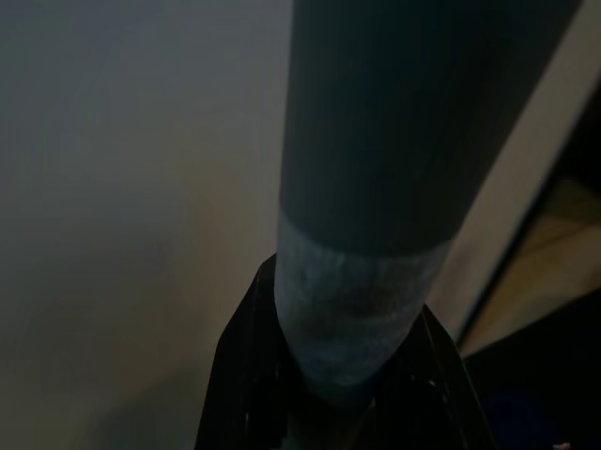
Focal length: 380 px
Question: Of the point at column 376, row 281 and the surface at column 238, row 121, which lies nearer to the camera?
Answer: the point at column 376, row 281

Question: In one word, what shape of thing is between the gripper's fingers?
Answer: Cylinder

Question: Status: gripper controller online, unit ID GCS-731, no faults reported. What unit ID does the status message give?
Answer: The unit ID is GCS-731.

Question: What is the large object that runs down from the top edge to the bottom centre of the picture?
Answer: It is a smooth, dark grey-green rod-like object with a paler section near its lower end.

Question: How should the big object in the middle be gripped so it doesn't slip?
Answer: Squeeze evenly from both sides.

